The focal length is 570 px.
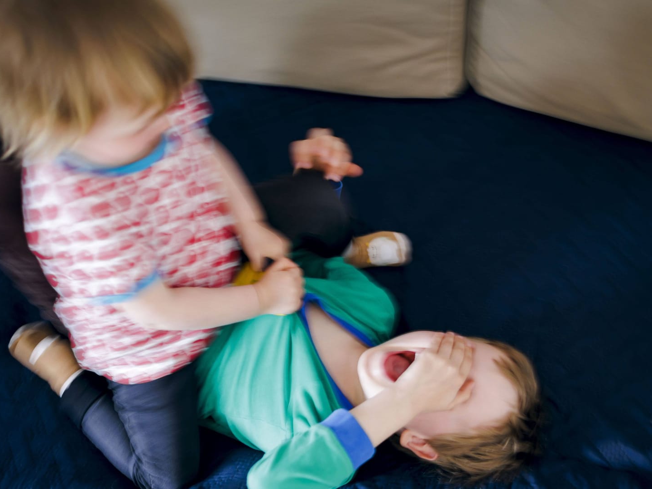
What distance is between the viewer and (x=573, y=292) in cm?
104

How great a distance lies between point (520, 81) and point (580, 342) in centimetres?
63

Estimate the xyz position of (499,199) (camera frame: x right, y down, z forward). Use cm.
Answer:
(36, -9, 120)

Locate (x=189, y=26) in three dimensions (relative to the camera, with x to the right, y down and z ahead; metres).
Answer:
(-0.33, -0.53, 1.38)

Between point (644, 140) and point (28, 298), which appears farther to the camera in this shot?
point (644, 140)

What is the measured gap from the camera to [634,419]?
2.95 ft

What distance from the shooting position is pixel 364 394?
34.8 inches

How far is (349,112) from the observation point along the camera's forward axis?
1402mm

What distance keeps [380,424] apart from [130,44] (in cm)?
57

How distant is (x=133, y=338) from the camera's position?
0.83 m

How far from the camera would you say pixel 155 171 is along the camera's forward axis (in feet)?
2.52

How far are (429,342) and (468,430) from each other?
5.5 inches

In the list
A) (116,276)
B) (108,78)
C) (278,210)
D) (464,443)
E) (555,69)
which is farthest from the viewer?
(555,69)

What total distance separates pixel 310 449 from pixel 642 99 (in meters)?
0.98

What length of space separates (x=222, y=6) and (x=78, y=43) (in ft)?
2.94

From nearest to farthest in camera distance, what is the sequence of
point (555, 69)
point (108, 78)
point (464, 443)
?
1. point (108, 78)
2. point (464, 443)
3. point (555, 69)

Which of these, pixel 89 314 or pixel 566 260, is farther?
pixel 566 260

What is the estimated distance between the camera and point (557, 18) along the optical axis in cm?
118

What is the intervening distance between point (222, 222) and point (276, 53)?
26.7 inches

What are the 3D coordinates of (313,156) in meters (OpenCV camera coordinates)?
(-0.02, -0.17, 1.07)

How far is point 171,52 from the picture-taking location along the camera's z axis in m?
0.59

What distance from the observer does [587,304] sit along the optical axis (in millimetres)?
1026

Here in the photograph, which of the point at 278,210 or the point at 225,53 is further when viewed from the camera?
the point at 225,53
